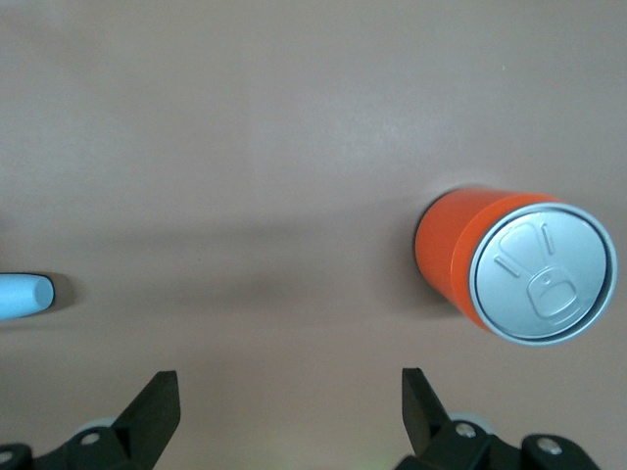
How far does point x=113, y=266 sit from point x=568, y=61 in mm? 794 mm
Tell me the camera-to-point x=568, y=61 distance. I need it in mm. 576 mm
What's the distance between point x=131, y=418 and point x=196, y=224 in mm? 519 mm
